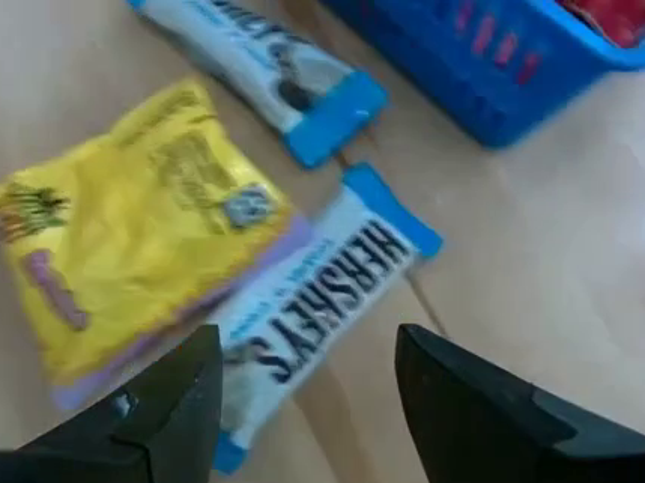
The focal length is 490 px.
- measured fingertip distance to the yellow candy (mm): 56
- the blue basket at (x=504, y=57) left-right offset from the jaws (mm; positive means right): +46
- the blue basket forward offset from the fingertips along the gripper's pointing direction (mm): 35
- the red candy pack depth (from camera) (mm): 158
- gripper lateral delta to the red candy pack (mm; use signs: + is right): +99
